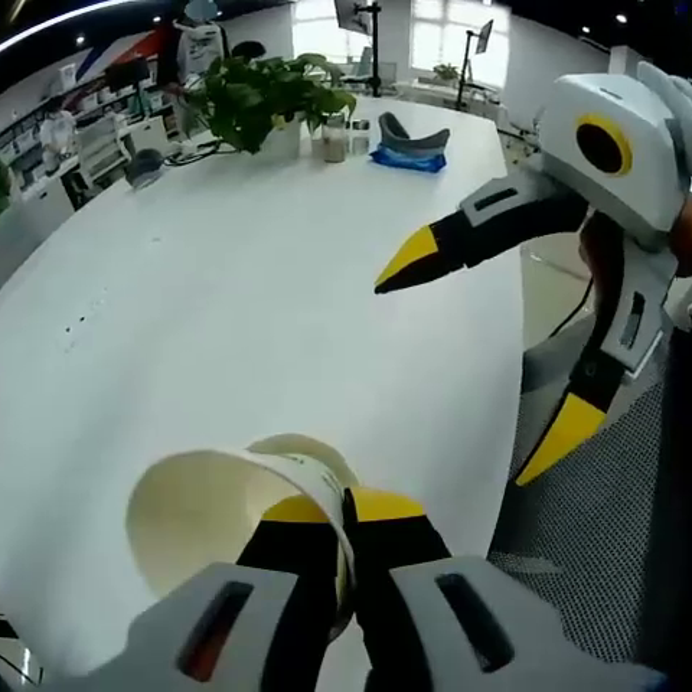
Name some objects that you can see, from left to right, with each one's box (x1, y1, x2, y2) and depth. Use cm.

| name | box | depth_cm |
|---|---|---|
| gray curved object | [125, 148, 164, 189] | 63.0 |
| small glass jar | [323, 114, 347, 163] | 60.1 |
| small glass jar | [350, 120, 371, 156] | 62.3 |
| blue plastic packet | [369, 144, 447, 173] | 61.2 |
| gray curved object | [379, 112, 450, 157] | 56.4 |

